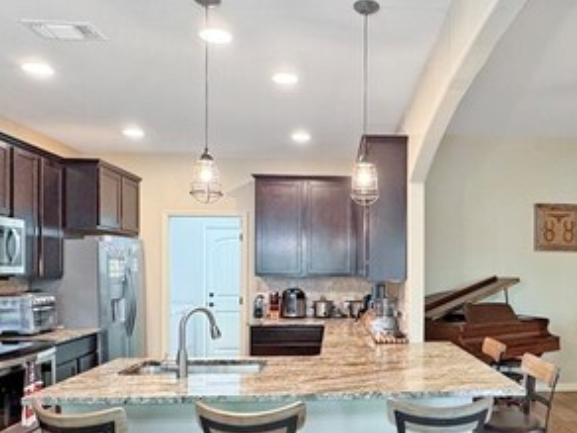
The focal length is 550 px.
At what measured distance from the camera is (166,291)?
21.9 feet

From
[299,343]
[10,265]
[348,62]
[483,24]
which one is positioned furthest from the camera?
[299,343]

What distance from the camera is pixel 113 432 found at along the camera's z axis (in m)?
2.06

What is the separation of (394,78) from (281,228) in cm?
260

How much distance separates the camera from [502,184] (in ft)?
20.1

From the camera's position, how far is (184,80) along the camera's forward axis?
4267mm

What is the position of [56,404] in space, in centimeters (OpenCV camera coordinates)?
(-98, 82, 247)

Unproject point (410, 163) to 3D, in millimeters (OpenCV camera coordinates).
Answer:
(959, -397, 4178)

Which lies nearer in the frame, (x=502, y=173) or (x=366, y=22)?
(x=366, y=22)

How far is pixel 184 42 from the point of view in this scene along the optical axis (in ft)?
11.8

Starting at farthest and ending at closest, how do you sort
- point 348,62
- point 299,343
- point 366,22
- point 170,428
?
1. point 299,343
2. point 348,62
3. point 366,22
4. point 170,428

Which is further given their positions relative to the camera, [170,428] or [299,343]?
[299,343]

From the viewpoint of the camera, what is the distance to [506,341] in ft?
16.4

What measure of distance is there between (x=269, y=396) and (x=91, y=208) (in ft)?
12.2

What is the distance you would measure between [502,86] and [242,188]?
134 inches

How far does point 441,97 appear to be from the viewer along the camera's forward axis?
10.1 ft

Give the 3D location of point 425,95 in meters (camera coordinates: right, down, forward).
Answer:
(0.95, -0.79, 3.68)

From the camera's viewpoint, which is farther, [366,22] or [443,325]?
[443,325]

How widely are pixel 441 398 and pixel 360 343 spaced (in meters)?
1.44

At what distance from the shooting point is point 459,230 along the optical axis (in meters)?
6.10

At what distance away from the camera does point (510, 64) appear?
385cm

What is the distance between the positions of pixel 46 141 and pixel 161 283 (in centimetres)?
189

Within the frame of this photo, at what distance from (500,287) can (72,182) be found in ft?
14.4
